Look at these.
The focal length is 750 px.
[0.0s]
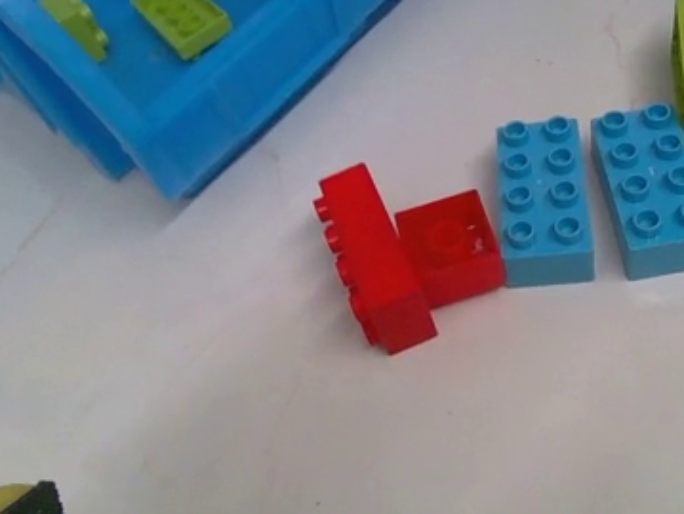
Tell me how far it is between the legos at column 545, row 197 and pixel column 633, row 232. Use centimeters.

3.4 cm

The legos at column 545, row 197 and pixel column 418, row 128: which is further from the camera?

Pixel column 418, row 128

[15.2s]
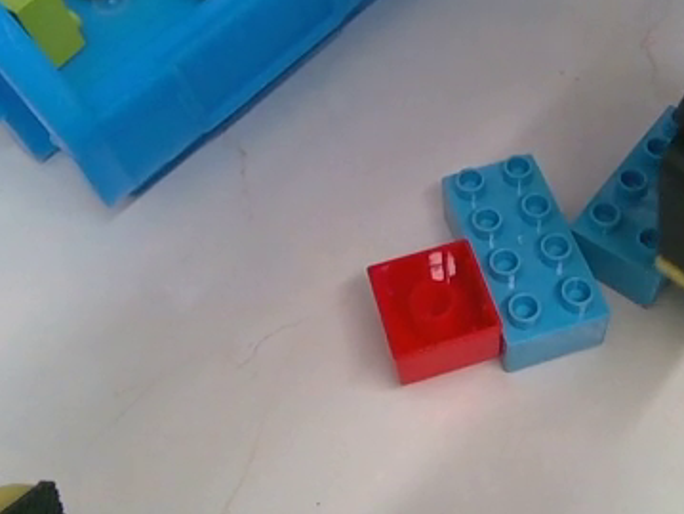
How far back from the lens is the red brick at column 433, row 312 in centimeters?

21.2 cm

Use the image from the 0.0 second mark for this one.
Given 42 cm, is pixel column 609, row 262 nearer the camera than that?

Yes

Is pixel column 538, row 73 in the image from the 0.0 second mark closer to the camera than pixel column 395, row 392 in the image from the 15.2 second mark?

No

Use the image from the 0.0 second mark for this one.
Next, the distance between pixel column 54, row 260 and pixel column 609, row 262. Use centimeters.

23.5 cm

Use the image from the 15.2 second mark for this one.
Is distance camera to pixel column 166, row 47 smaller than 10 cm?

No

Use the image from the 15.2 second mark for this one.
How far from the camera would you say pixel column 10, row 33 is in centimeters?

21.1 cm

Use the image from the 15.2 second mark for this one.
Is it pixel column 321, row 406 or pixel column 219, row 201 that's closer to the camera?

Pixel column 321, row 406

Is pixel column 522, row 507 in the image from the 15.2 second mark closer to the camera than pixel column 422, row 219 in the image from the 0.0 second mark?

Yes

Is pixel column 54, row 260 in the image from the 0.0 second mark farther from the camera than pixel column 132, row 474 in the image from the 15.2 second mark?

Yes

